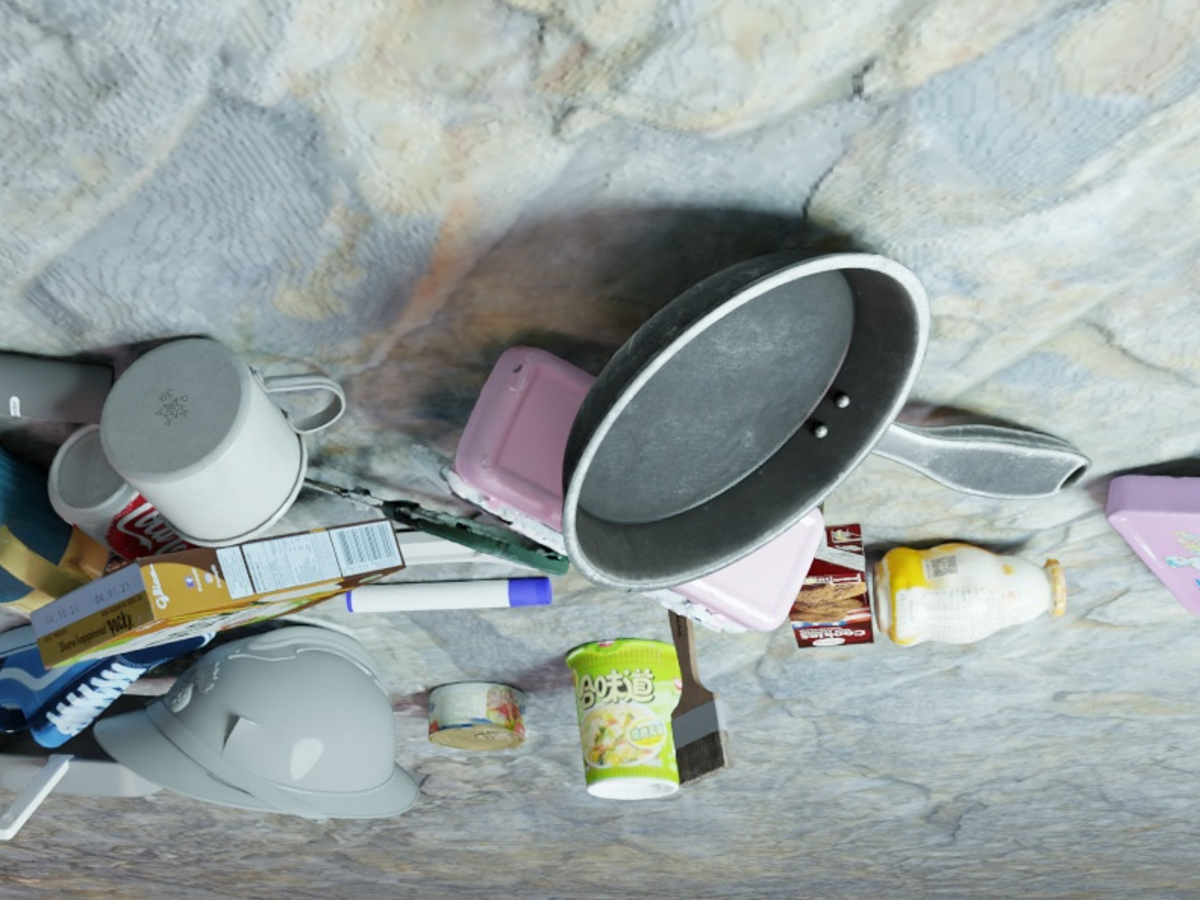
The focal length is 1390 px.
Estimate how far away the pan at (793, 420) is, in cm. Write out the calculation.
Edge pixels: (573, 562), (1066, 442)
Actual size parallel to the image plane: about 24.0 cm
Size in the image = sqrt((1066 - 573)^2 + (562 - 442)^2) = 507 px
Distance = focal length * actual size / size in the image = 1390 * 24.0 / 507 = 65.8 cm
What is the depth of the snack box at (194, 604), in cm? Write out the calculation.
Edge pixels: (33, 628), (400, 550)
Actual size parallel to the image plane: about 20.8 cm
Size in the image = sqrt((400 - 33)^2 + (628 - 550)^2) = 375 px
Distance = focal length * actual size / size in the image = 1390 * 20.8 / 375 = 77.1 cm
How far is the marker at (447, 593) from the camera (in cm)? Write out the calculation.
Edge pixels: (343, 600), (552, 591)
Actual size parallel to the image plane: about 14.5 cm
Size in the image = sqrt((552 - 343)^2 + (600 - 591)^2) = 209 px
Distance = focal length * actual size / size in the image = 1390 * 14.5 / 209 = 96.4 cm
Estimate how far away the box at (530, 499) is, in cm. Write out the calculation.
Edge pixels: (474, 405), (801, 588)
Actual size parallel to the image plane: about 19.4 cm
Size in the image = sqrt((801 - 474)^2 + (588 - 405)^2) = 375 px
Distance = focal length * actual size / size in the image = 1390 * 19.4 / 375 = 71.9 cm
